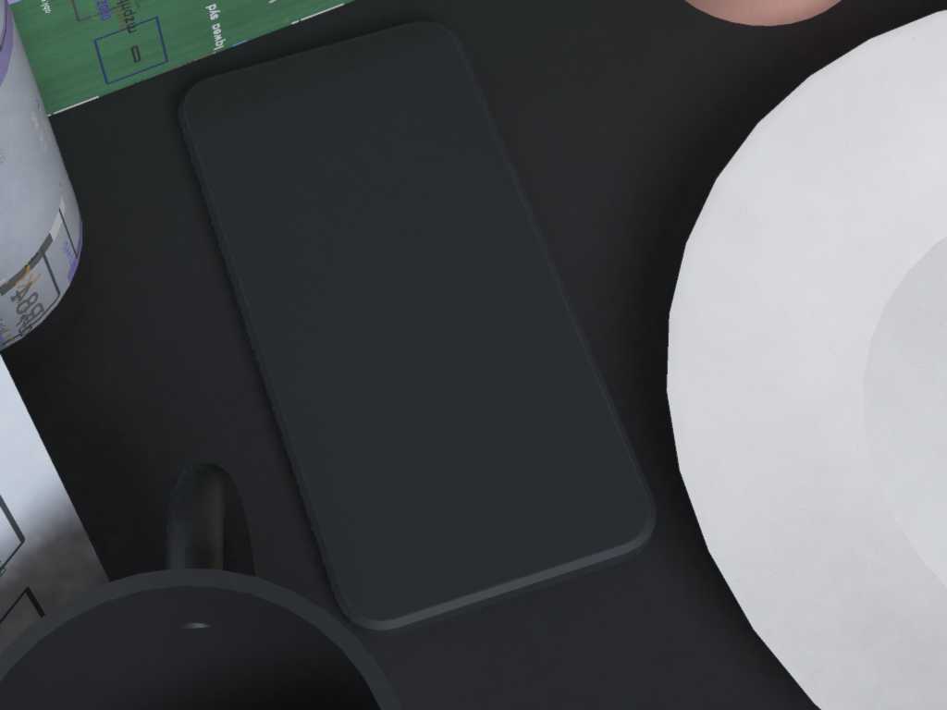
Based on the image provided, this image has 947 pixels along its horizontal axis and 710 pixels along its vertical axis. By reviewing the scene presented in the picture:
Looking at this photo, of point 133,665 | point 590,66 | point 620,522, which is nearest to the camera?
point 133,665

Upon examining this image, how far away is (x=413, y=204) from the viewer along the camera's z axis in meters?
0.453

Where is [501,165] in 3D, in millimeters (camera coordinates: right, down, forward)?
(7, -47, 458)

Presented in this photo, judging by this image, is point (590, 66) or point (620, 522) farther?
point (590, 66)

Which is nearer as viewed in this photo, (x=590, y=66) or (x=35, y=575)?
(x=35, y=575)

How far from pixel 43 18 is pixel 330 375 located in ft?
0.364

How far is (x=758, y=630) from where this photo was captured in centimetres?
38.7

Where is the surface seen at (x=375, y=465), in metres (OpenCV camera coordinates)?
(-0.022, 0.025, 0.420)

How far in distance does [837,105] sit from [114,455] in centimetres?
19.4

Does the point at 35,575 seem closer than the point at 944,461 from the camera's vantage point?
Yes

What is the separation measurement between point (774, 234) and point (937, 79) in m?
0.062

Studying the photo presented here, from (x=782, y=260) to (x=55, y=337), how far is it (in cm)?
17.4

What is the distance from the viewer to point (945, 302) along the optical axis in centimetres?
44.5

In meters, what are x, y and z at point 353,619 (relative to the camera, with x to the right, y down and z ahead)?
(-0.026, 0.058, 0.405)

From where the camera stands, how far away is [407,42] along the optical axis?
1.560 feet

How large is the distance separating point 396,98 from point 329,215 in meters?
0.038

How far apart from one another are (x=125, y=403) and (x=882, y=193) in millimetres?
191

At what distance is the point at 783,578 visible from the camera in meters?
0.398

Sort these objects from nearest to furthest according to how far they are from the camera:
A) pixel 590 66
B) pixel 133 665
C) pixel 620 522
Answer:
pixel 133 665 < pixel 620 522 < pixel 590 66

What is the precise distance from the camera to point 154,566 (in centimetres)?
41.7

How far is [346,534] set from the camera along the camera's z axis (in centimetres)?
41.2

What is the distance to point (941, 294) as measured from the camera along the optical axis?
0.447m

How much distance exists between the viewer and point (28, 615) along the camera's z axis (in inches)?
13.61
